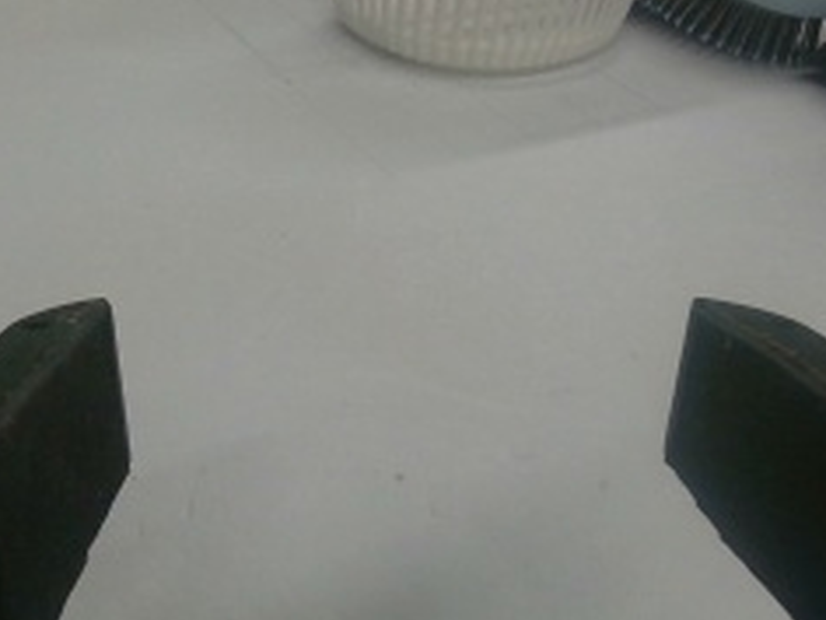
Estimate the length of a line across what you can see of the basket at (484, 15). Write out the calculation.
True size ≈ 11.1 cm
Edges: (344, 24), (621, 24)
Apparent size = 621 - 344 = 277 px
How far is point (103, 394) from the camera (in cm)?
9.9
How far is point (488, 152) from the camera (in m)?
0.252
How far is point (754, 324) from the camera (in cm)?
9.5
